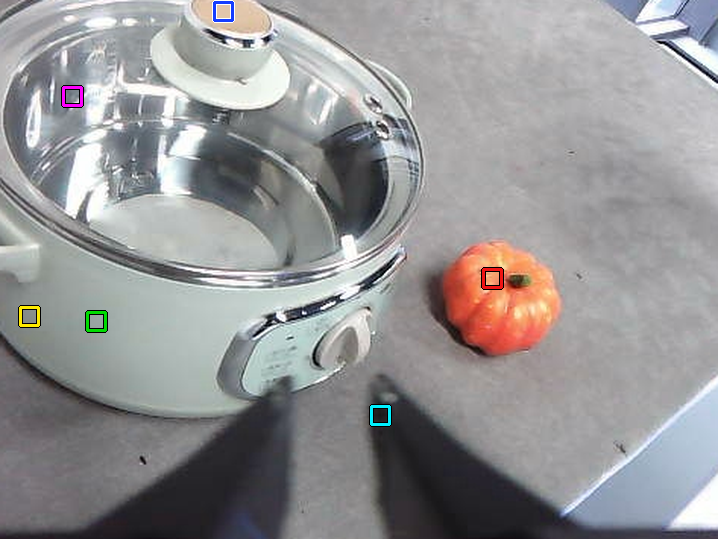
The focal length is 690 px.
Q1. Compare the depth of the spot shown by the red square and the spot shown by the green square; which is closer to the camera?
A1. The spot shown by the green square.

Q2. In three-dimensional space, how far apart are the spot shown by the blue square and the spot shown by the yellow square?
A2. 17.5cm.

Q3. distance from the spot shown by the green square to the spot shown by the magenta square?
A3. 15.9cm.

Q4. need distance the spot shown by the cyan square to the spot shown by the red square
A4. 36.2cm.

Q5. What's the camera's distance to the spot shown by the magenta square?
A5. 39.8cm.

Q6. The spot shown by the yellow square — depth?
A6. 33.2cm.

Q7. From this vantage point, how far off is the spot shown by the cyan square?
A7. 13.8cm.

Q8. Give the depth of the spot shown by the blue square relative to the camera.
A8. 32.6cm.

